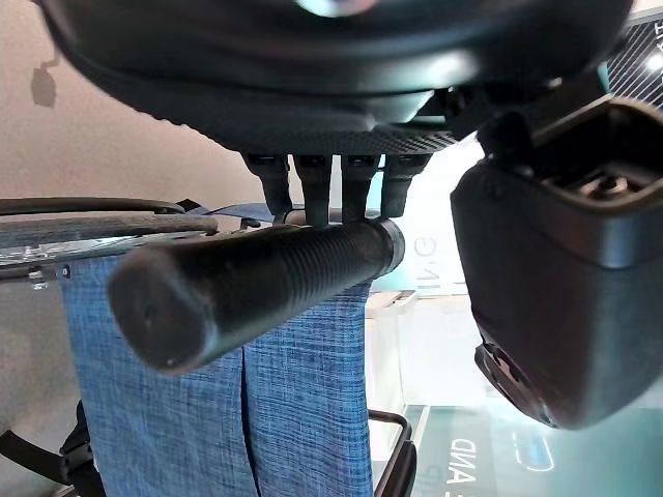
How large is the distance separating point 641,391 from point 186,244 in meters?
0.106

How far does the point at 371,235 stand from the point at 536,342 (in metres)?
0.065

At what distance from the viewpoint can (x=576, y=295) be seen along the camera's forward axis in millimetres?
61

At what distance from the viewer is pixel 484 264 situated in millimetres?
75

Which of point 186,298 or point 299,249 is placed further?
point 299,249

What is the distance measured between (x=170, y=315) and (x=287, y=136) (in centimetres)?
4.8

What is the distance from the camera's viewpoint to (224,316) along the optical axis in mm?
68

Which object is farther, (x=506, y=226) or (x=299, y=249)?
(x=299, y=249)

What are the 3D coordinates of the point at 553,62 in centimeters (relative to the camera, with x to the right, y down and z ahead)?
(3.1, -3.0, 4.7)

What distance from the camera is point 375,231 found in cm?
12.2

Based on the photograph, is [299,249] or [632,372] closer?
[632,372]

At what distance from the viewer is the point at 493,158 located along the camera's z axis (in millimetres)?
61

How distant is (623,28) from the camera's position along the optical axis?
4.6 cm

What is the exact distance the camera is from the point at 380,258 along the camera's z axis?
0.121 meters

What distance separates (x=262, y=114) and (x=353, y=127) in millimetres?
18

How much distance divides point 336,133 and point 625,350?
0.077 m

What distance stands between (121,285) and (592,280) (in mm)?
97

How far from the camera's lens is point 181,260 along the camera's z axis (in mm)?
66

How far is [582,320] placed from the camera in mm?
62

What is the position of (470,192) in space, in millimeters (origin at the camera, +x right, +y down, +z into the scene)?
(27, -15, 69)

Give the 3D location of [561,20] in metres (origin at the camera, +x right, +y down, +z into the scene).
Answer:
(0.030, -0.033, 0.042)
